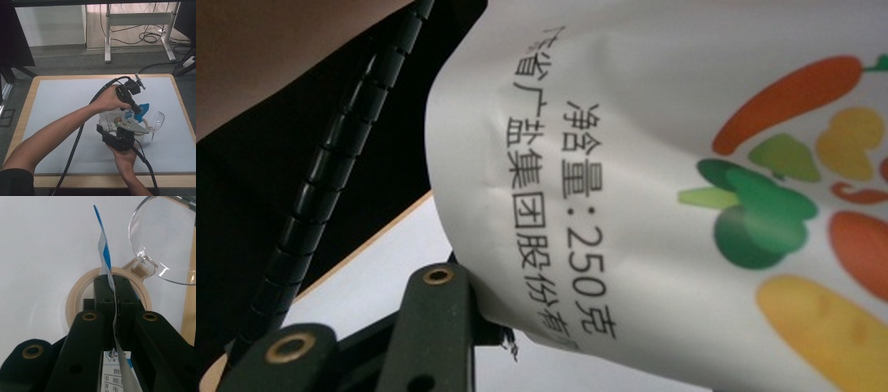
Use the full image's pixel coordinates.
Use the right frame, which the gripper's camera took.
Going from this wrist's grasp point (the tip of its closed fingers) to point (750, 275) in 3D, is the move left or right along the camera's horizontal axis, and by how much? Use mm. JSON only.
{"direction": "right", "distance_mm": 23}

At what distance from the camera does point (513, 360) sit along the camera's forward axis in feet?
0.732

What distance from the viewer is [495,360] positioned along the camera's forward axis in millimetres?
227

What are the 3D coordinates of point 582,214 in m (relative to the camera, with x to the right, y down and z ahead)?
(0.007, 0.004, 0.065)

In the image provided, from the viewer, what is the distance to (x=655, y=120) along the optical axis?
0.065 m

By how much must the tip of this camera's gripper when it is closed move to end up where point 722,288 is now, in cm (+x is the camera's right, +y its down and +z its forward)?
(2.0, 0.8, -5.6)

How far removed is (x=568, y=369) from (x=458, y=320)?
0.163 m

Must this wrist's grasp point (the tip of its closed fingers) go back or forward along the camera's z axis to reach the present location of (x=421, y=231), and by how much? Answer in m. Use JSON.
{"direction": "forward", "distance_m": 0.277}

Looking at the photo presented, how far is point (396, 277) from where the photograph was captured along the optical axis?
33.6 centimetres

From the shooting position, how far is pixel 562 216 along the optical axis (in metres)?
0.067

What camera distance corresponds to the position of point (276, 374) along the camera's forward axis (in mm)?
56

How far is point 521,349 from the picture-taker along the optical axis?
227 millimetres

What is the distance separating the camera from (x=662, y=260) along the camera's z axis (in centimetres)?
6.0

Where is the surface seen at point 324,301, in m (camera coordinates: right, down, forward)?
(-0.211, 0.103, 0.343)

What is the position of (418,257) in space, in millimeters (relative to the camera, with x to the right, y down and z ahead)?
(-121, 61, 349)

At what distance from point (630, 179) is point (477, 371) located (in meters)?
0.207

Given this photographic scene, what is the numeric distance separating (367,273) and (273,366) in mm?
329

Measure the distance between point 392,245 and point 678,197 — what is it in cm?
37.8

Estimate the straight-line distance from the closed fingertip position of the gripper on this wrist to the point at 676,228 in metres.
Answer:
0.056

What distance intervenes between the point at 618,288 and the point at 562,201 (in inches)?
0.73

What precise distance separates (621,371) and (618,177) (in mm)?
170

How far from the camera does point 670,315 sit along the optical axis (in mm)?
60

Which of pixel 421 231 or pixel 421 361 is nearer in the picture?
pixel 421 361

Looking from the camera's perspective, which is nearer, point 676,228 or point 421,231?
point 676,228
